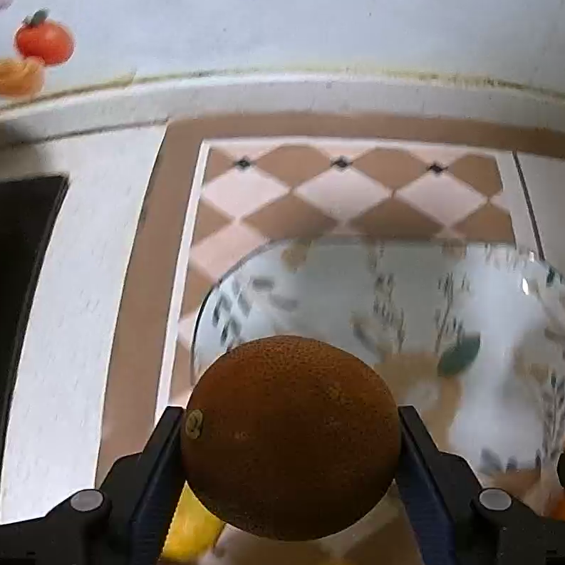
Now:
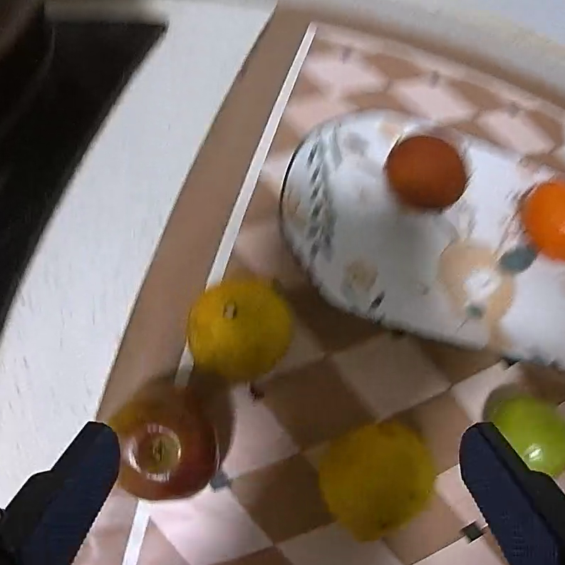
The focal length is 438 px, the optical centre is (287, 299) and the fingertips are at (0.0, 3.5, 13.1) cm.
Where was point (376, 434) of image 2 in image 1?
out of view
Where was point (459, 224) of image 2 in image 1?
[388, 337]
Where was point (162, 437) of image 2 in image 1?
out of view
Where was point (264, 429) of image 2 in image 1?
out of view
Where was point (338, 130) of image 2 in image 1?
[240, 274]
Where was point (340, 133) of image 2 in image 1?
[243, 277]
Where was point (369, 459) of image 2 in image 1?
out of view
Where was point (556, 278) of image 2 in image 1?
[505, 363]
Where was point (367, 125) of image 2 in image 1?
[271, 255]
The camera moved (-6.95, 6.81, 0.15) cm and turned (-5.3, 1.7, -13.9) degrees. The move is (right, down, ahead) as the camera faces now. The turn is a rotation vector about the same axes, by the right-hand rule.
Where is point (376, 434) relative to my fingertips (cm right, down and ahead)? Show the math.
In image 1: out of view, so can't triangulate
Depth ≈ 21.1 cm
Right of the camera ≈ 4.5 cm
Down from the camera ≈ 6.8 cm
From the fingertips = (right, down, depth) - fingertips = (4.5, 6.8, 21.1) - (0.0, 3.5, 13.1) = (4.5, 3.3, 8.0) cm
Would closing now pinch that exact spot? no
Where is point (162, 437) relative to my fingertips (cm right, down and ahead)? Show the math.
In image 1: out of view, so can't triangulate
Depth ≈ 19.6 cm
Right of the camera ≈ -6.0 cm
Down from the camera ≈ 6.6 cm
From the fingertips = (right, down, depth) - fingertips = (-6.0, 6.6, 19.6) - (0.0, 3.5, 13.1) = (-6.0, 3.1, 6.5) cm
Would closing now pinch that exact spot? no
